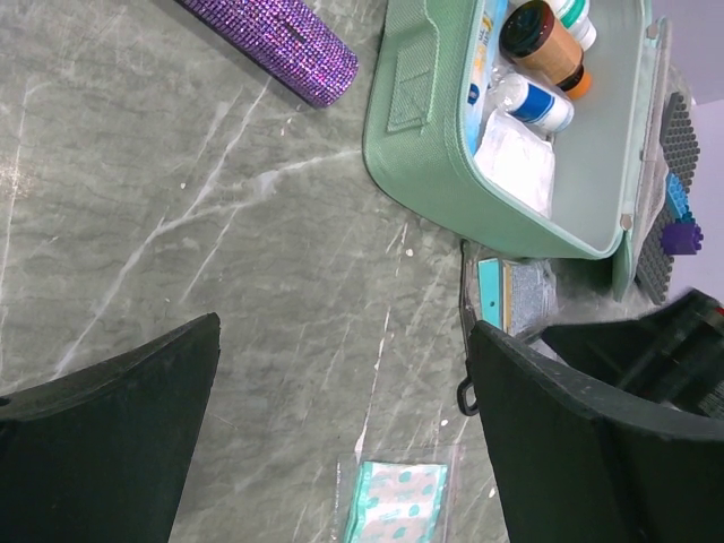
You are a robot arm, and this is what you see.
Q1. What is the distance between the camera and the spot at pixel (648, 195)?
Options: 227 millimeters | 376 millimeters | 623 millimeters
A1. 376 millimeters

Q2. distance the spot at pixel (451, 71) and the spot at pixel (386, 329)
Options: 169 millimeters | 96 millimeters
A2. 169 millimeters

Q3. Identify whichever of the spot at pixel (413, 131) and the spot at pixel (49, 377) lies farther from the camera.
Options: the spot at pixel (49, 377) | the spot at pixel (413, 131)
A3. the spot at pixel (413, 131)

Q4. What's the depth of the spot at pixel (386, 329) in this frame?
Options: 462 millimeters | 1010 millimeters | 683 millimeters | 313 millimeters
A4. 313 millimeters

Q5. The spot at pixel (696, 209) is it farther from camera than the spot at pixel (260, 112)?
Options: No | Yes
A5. Yes

